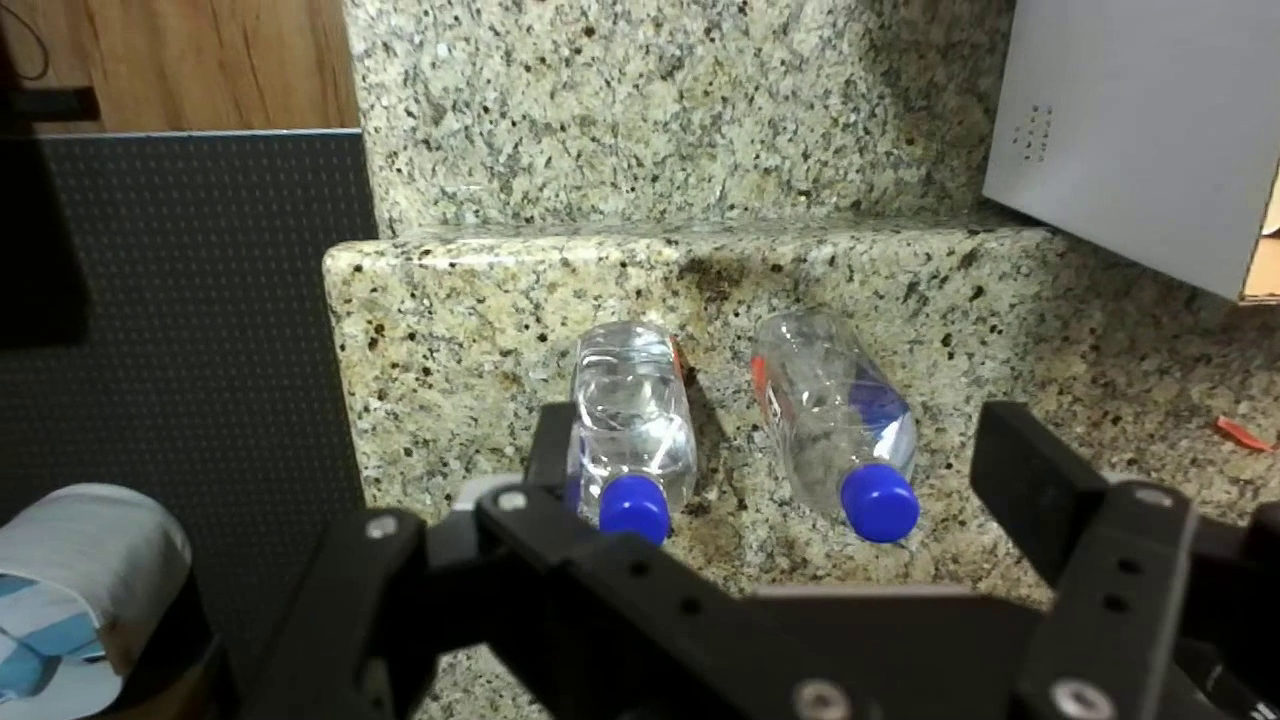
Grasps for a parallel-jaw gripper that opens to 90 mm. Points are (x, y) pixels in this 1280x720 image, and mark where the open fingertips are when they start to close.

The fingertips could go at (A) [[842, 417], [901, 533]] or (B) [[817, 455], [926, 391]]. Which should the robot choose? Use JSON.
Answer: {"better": "A", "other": "slips"}

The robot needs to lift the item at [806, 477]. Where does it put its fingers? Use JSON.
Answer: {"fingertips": [[801, 512], [927, 454]]}

